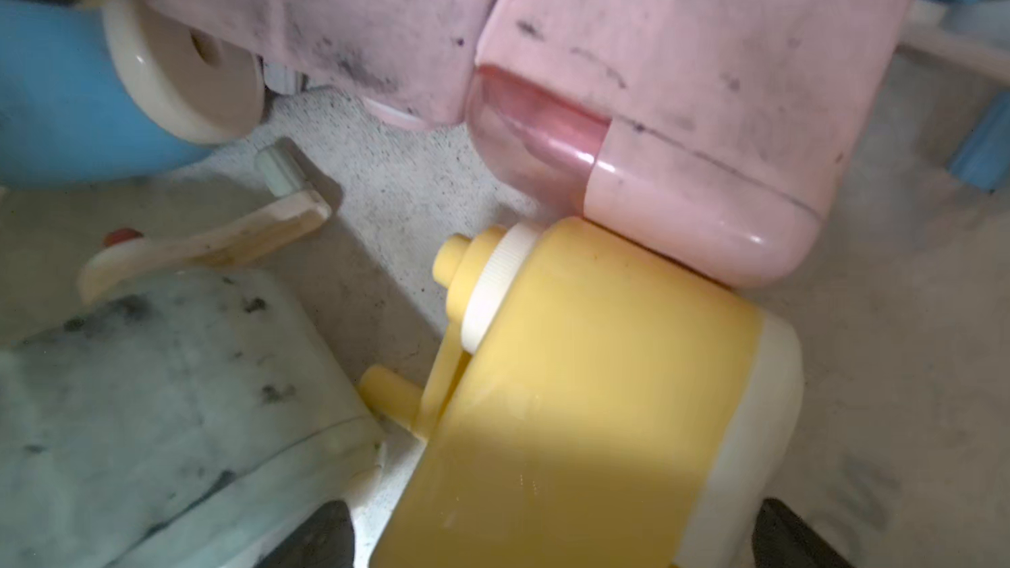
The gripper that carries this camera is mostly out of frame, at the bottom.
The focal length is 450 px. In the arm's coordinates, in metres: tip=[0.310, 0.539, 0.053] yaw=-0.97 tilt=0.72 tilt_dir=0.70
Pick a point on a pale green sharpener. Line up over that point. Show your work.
Pale green sharpener: pixel (129, 411)
Going straight down, the gripper lands at: (569, 509)
Error right in the picture: about -0.080 m
Error up in the picture: about 0.025 m
Picture right, in the arm's axes = (cos(yaw), sin(yaw)) = (cos(-0.97), sin(-0.97)) = (0.565, -0.825)
Picture up, in the arm's axes = (-sin(yaw), cos(yaw)) = (0.825, 0.565)
Move = error right * picture right + error up * picture up = -0.080 * (0.565, -0.825) + 0.025 * (0.825, 0.565) = (-0.025, 0.080) m
Target = tip + move = (0.310, 0.539) + (-0.025, 0.080) = (0.285, 0.619) m
Length of the move = sqrt((-0.025)^2 + 0.080^2) = 0.084 m
Already lined up (within 0.02 m)? 0.084 >= 0.02, so no
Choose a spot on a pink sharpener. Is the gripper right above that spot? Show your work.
Pink sharpener: pixel (689, 97)
Going straight down, the gripper lands at: (569, 509)
Error right in the picture: about 0.026 m
Error up in the picture: about 0.077 m
Picture right, in the arm's axes = (cos(yaw), sin(yaw)) = (cos(-0.97), sin(-0.97)) = (0.565, -0.825)
Picture up, in the arm's axes = (-sin(yaw), cos(yaw)) = (0.825, 0.565)
Move = error right * picture right + error up * picture up = 0.026 * (0.565, -0.825) + 0.077 * (0.825, 0.565) = (0.078, 0.022) m
Target = tip + move = (0.310, 0.539) + (0.078, 0.022) = (0.388, 0.561) m
Length of the move = sqrt(0.078^2 + 0.022^2) = 0.081 m
Lined up (within 0.02 m)? 0.081 >= 0.02, so no
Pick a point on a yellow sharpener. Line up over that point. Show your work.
Yellow sharpener: pixel (571, 421)
Going straight down, the gripper lands at: (569, 509)
Error right in the picture: about 0.004 m
Error up in the picture: about 0.024 m
Picture right, in the arm's axes = (cos(yaw), sin(yaw)) = (cos(-0.97), sin(-0.97)) = (0.565, -0.825)
Picture up, in the arm's axes = (-sin(yaw), cos(yaw)) = (0.825, 0.565)
Move = error right * picture right + error up * picture up = 0.004 * (0.565, -0.825) + 0.024 * (0.825, 0.565) = (0.022, 0.010) m
Target = tip + move = (0.310, 0.539) + (0.022, 0.010) = (0.332, 0.549) m
Length of the move = sqrt(0.022^2 + 0.010^2) = 0.024 m
Already lined up (within 0.02 m)? 0.024 >= 0.02, so no
